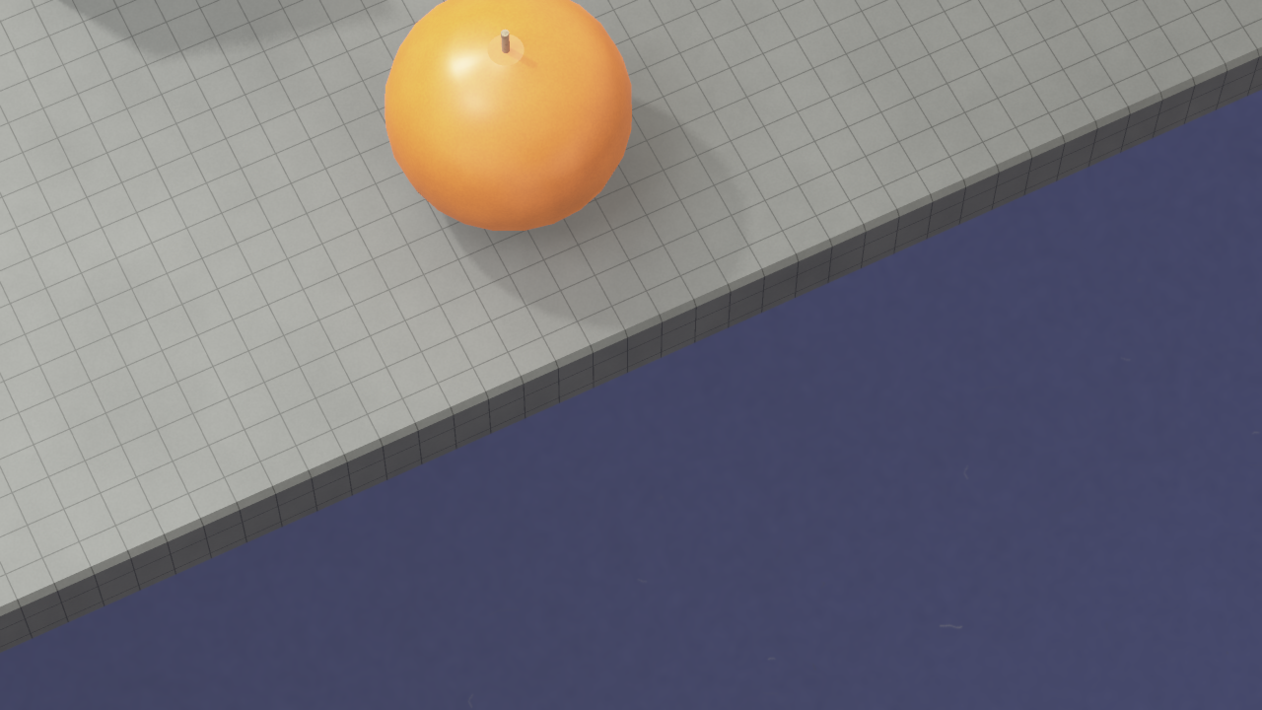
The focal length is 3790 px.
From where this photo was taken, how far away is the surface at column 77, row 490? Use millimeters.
1173

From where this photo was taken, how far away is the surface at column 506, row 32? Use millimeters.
1150

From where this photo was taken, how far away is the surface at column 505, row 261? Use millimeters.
1208

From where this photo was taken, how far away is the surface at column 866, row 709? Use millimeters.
1958

